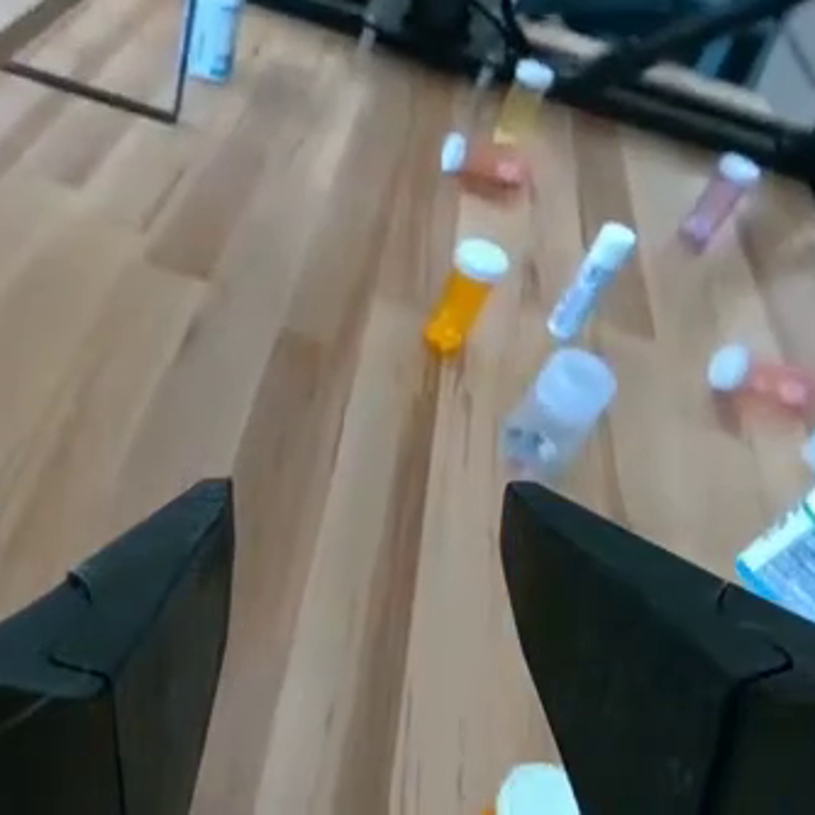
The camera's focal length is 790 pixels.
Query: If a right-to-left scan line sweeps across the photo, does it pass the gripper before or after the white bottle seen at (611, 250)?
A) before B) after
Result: B
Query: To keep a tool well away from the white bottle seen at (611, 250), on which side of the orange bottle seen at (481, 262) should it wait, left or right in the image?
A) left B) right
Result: A
